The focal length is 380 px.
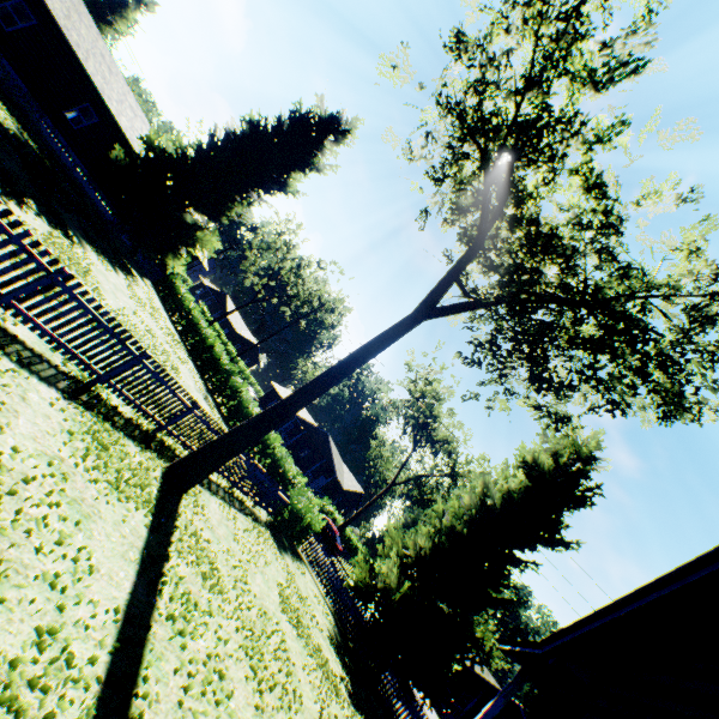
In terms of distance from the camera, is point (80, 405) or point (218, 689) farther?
point (80, 405)

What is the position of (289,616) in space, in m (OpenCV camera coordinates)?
(-2.14, 7.83, 11.99)

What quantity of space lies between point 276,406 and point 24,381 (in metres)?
5.20

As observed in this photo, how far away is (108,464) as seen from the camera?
7.25 metres

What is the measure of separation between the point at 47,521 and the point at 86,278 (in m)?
11.7

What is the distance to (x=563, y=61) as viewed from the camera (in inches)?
315

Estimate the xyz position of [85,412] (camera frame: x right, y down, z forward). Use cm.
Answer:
(-541, 104, 776)

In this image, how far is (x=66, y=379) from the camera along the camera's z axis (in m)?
7.78

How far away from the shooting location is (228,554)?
1037 centimetres

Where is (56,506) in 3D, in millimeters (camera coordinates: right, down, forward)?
(-4090, 1975, 5347)

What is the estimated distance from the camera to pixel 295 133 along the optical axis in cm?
2865

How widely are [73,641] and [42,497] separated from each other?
1.85 metres

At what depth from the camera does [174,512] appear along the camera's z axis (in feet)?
28.5

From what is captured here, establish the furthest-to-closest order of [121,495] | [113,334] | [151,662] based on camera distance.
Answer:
[113,334], [121,495], [151,662]

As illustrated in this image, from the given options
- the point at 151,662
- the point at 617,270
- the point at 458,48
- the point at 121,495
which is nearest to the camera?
the point at 151,662

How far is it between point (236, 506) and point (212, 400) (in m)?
11.7

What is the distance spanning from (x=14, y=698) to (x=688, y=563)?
614cm

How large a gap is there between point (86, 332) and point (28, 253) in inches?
74.2

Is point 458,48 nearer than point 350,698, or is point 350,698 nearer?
point 458,48

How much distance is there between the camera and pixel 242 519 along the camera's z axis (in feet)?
45.8

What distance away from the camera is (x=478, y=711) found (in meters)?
40.1

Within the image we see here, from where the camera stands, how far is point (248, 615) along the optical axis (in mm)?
9224

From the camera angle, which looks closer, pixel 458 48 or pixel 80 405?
pixel 80 405
